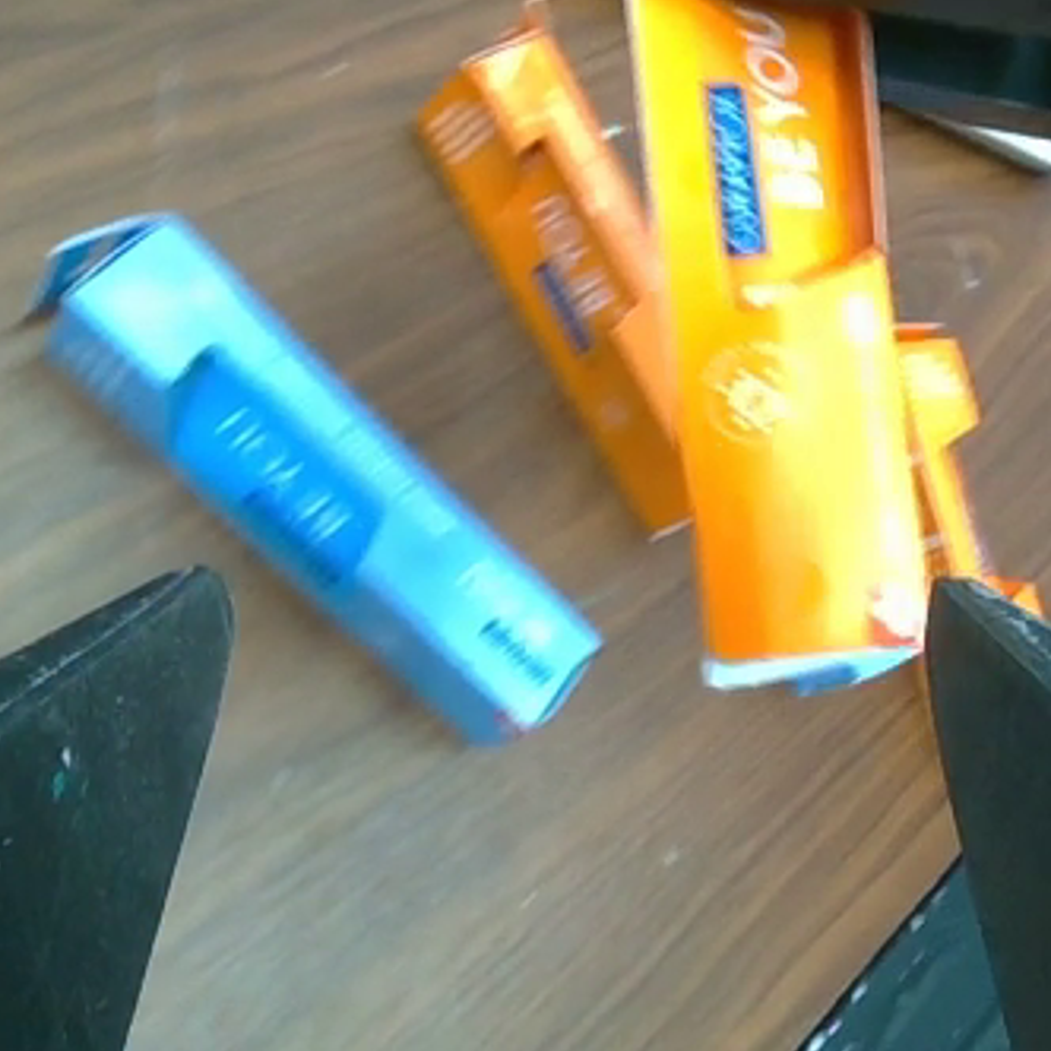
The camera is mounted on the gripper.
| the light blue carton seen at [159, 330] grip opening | 48 millimetres |
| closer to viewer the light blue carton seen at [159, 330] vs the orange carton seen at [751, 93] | the orange carton |
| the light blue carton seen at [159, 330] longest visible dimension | 168 millimetres |
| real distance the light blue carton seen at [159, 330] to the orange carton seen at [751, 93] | 164 millimetres |
